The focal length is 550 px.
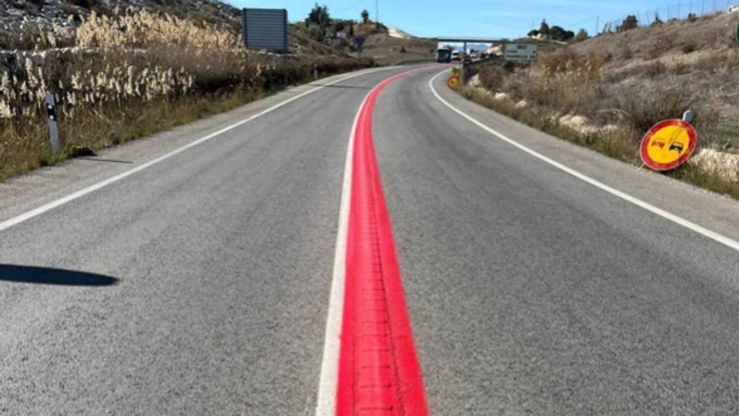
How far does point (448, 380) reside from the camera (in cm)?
275

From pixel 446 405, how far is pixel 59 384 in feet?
6.06

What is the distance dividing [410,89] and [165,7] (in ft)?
70.5

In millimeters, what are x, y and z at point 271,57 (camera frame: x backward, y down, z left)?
(-42500, -11510, 7477)

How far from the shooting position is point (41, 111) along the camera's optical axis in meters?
11.3

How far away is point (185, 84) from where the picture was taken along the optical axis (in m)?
18.5

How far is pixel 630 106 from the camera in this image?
13.1m

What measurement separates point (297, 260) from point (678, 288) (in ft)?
9.42

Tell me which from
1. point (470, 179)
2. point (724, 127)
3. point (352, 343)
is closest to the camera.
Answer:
point (352, 343)

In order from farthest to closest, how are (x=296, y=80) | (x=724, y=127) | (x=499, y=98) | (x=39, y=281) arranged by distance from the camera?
(x=296, y=80)
(x=499, y=98)
(x=724, y=127)
(x=39, y=281)

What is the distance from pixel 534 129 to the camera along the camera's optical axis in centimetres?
1552

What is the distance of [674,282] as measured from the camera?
4141 millimetres

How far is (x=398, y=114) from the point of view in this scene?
731 inches

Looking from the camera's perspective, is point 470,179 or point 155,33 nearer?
point 470,179

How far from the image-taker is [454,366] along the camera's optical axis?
289cm

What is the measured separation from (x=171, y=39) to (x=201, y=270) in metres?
20.0

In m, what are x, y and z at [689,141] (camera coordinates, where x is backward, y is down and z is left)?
(-8.77, -1.05, -5.05)

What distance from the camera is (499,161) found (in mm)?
9703

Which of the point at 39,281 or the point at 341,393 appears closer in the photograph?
the point at 341,393

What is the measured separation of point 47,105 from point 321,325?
7.98 meters

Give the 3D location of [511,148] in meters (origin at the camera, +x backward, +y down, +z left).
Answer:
(-11.55, -1.24, -2.96)

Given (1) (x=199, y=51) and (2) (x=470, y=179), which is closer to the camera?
(2) (x=470, y=179)

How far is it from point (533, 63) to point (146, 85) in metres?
32.8
